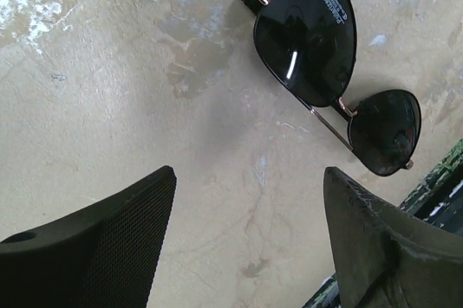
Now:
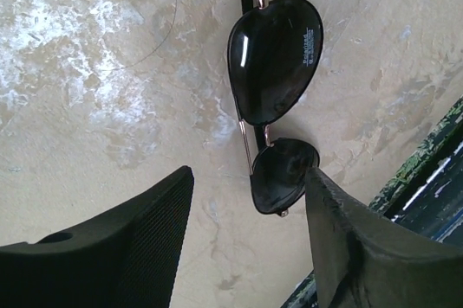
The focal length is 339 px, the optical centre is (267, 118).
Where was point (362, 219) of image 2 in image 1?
on the gripper
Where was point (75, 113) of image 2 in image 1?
[146, 14]
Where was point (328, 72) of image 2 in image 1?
[413, 15]
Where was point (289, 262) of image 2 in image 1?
[323, 249]
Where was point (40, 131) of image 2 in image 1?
[100, 31]
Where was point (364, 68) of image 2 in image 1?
[447, 18]
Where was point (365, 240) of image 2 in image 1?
on the gripper
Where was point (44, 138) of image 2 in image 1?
[103, 41]
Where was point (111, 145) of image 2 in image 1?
[174, 64]
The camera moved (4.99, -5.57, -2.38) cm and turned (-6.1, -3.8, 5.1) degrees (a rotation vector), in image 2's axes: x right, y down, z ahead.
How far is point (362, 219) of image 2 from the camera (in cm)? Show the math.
In image 1: it moves with the camera, so can't triangulate
Depth by eye ≈ 8.8 cm
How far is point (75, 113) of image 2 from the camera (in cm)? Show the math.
In image 1: (146, 14)
Lens distortion: small
With the camera's turn undone = (146, 14) rotated by (6.1, 3.8, -5.1) degrees = (156, -14)
Disparity in y = -14 - 113 = -127 px
Pixels from centre = -14 - 118 = -132 px
Depth = (focal length · move down - pixels from centre · move ahead) / disparity = (339 · (-5.57) - (-132) · (-2.38)) / (-127) = (-1888.23 - 314.16) / (-127) = -2202.39 / (-127) = 17.3 cm
